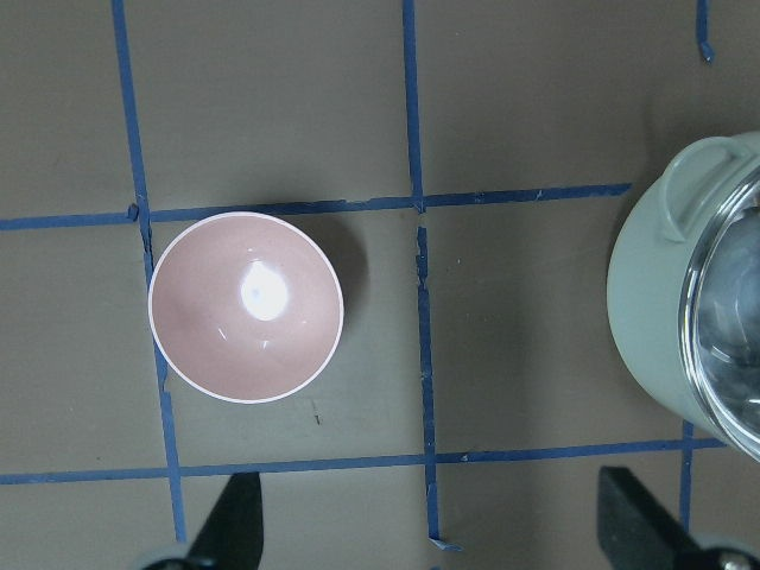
For the gripper to line up with the lid, what vertical move in the gripper's frame is needed, in cm?
Answer:
up: 2.6 centimetres
What distance separates the lid from the camera, in cm?
Answer:
about 44.6 centimetres
need to line the fingers up with the lid, which way, left or right?
Answer:
right
